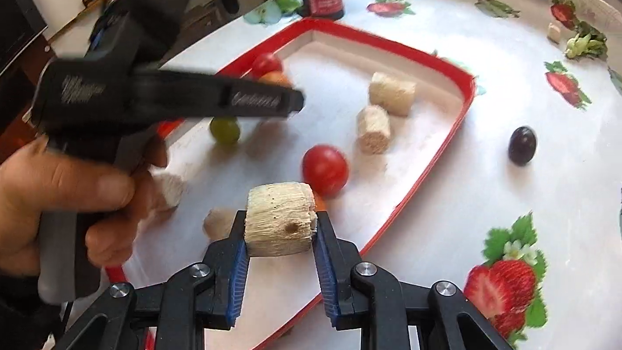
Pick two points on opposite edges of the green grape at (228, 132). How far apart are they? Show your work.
True size ~ 2.5 cm
Endpoints: (210, 132), (240, 132)
Size in pixels = 240 - 210 = 30 px
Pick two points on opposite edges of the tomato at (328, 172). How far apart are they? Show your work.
True size ~ 3.3 cm
Endpoints: (307, 151), (343, 187)
Size in pixels = sqrt((343 - 307)**2 + (187 - 151)**2) = 51 px
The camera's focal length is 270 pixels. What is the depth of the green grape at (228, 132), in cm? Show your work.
Distance from the camera = focal length * true size / size in pixels = 270 * 2.5 / 30 = 22.5 cm
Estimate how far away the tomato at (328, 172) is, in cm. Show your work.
Distance from the camera = focal length * true size / size in pixels = 270 * 3.3 / 51 = 17.5 cm
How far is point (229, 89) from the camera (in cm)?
10.8
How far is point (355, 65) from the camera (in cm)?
25.7
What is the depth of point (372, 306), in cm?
6.0
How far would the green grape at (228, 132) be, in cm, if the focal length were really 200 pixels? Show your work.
Distance from the camera = focal length * true size / size in pixels = 200 * 2.5 / 30 = 16.7 cm
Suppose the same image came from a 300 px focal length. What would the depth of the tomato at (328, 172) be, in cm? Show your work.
Distance from the camera = focal length * true size / size in pixels = 300 * 3.3 / 51 = 19.4 cm
